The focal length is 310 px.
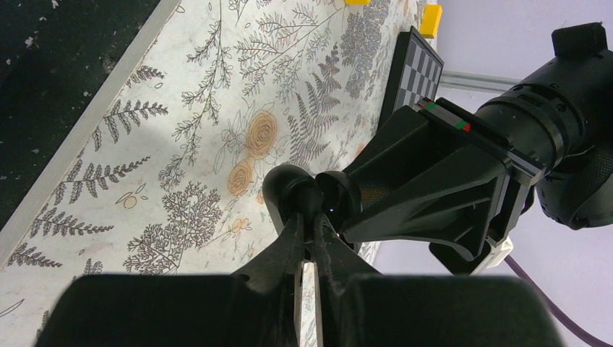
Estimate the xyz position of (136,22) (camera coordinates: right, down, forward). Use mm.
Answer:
(-87, -77, 155)

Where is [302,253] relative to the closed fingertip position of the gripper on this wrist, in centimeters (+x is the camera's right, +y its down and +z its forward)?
(-0.1, 0.4, -5.7)

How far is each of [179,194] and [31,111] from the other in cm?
9.1

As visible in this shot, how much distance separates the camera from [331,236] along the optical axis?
4.20 inches

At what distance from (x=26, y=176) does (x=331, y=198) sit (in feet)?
0.452

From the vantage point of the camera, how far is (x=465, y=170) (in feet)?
0.499

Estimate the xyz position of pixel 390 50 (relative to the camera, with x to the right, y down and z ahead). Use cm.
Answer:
(12.1, -18.8, 46.4)

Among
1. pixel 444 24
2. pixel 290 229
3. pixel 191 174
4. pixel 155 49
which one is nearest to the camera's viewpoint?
pixel 290 229

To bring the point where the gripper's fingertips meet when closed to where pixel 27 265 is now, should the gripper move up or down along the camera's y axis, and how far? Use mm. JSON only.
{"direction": "down", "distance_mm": 23}

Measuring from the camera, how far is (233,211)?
0.259 m

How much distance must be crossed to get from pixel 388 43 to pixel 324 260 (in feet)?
1.429

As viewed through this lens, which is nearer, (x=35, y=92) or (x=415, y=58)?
(x=35, y=92)

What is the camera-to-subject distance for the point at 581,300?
22.87 inches

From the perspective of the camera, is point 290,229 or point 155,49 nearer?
point 290,229

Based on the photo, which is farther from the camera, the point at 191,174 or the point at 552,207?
the point at 552,207

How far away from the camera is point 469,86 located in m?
0.821

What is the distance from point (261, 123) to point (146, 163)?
0.331 ft

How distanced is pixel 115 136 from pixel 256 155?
118 millimetres

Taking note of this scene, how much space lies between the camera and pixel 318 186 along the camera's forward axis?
0.155 meters

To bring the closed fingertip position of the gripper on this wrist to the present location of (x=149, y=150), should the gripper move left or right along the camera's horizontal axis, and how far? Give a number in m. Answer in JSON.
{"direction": "left", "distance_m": 0.091}

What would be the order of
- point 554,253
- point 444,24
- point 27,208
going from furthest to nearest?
point 444,24 → point 554,253 → point 27,208

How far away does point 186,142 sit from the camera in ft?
0.653

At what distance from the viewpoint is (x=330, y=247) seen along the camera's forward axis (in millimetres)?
95

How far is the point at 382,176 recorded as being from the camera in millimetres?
182

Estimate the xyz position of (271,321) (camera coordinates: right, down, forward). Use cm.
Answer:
(-0.6, 2.4, 5.1)

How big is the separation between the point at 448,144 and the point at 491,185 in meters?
0.034

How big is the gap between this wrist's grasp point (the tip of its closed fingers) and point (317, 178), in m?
0.021
